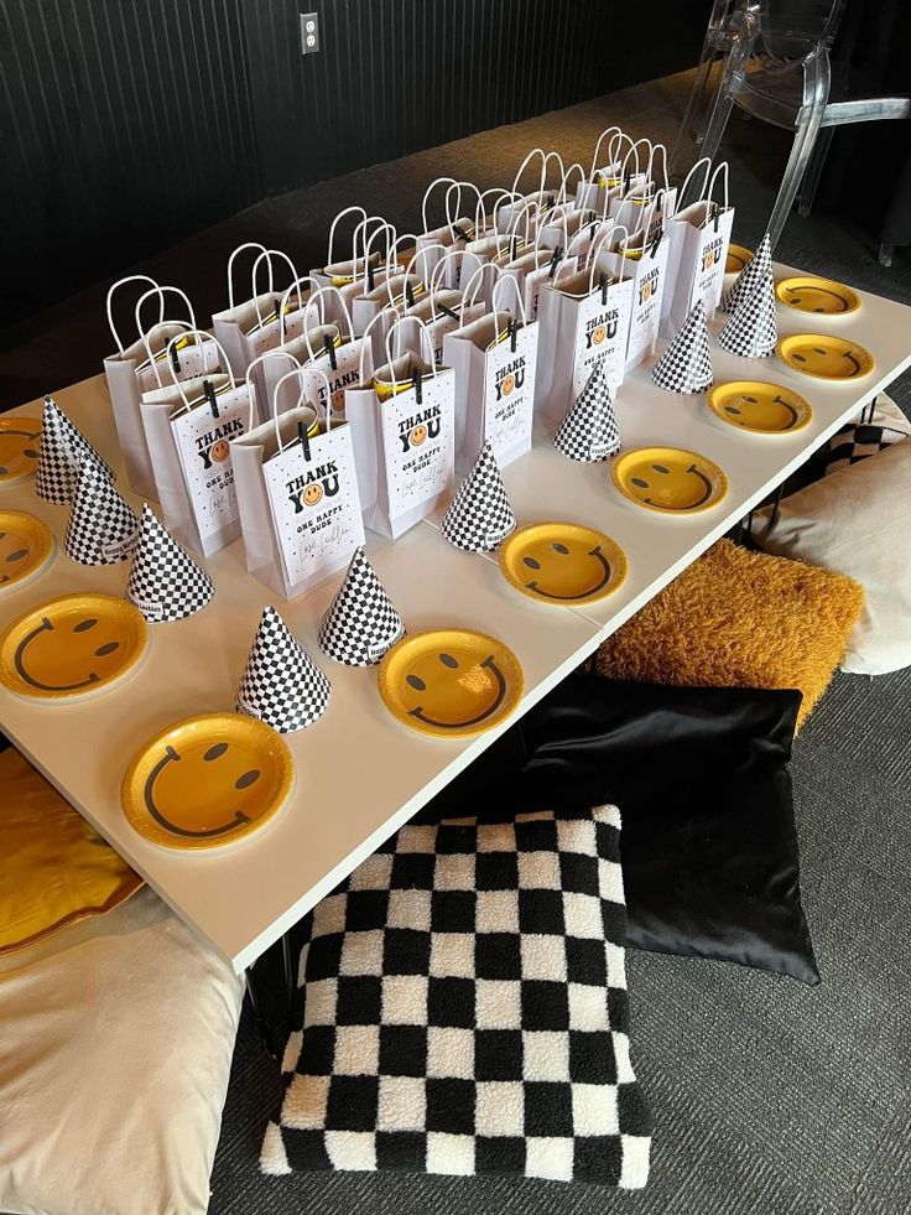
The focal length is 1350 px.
### Tell me the width of the yellow smiley face plate @ (208, 782) in the real world. Measure in cm. Answer in a sentence.
The real-world width of the yellow smiley face plate @ (208, 782) is close to 19 centimetres.

### Estimate, in the real 3D scene, the distance from the black satin pillow @ (670, 808) to the thank you tag @ (315, 504). Measure in cm. Answer in a sentence.
The black satin pillow @ (670, 808) and the thank you tag @ (315, 504) sit about 65 centimetres from each other.

### Sanity check: how long is the white paper gift bag @ (298, 497) really (cm)? Answer in a sentence.
End to end, the white paper gift bag @ (298, 497) spans about 26 centimetres.

### From this photo, how wide is the white paper gift bag @ (298, 497) (cm)? Answer in a sentence.
Edge to edge, the white paper gift bag @ (298, 497) spans 14 centimetres.

### How wide is the black and white checkered pillow @ (469, 1011) from the gripper's point of view (cm)? Answer in a sentence.
From the image, the width of the black and white checkered pillow @ (469, 1011) is estimated at 47 centimetres.

### Guess the length of the mustard fuzzy pillow @ (740, 627). Measure in cm. Answer in a sentence.
The estimated length of the mustard fuzzy pillow @ (740, 627) is 39 centimetres.

### In this image, is the thank you tag @ (315, 504) narrower than 4.5 centimetres? (Y/N)
N

### Find the true width of the black satin pillow @ (670, 808). Measure in cm. Tell me briefly.
The black satin pillow @ (670, 808) measures 53 centimetres across.

